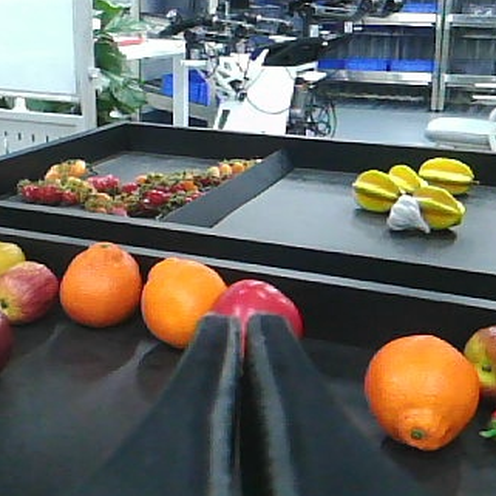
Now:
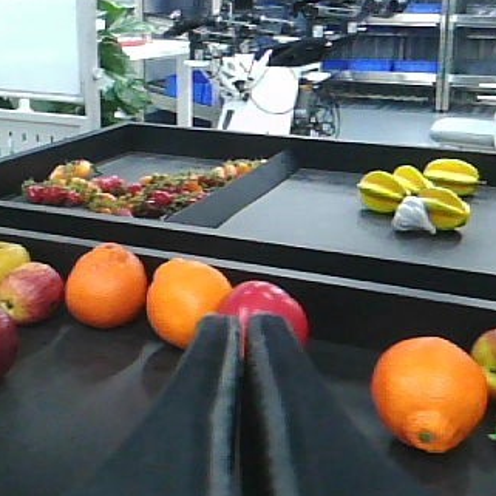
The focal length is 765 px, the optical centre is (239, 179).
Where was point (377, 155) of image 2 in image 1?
[373, 154]
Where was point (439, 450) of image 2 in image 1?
[431, 447]
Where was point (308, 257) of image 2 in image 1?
[304, 256]
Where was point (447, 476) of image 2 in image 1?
[439, 474]
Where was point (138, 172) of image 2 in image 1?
[133, 171]
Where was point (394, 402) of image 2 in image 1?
[387, 400]
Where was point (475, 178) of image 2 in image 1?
[469, 177]
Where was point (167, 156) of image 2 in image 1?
[163, 156]
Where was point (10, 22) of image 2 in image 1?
[5, 21]
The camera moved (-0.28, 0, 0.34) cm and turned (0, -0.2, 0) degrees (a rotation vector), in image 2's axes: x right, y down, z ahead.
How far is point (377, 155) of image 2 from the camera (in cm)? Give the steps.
In image 1: (373, 154)
Lens distortion: small
With the camera's turn undone = (373, 154) rotated by (0, 0.2, 0) degrees = (376, 154)
Parallax in x = 376 - 377 = -1 px, too small to triangulate
Depth: about 161.0 cm
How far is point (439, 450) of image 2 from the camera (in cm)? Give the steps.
In image 1: (431, 447)
Lens distortion: small
With the camera's turn undone = (431, 447) rotated by (0, 0.2, 0) degrees = (434, 447)
Parallax in x = 434 - 439 = -5 px, too small to triangulate
Depth: about 62.6 cm
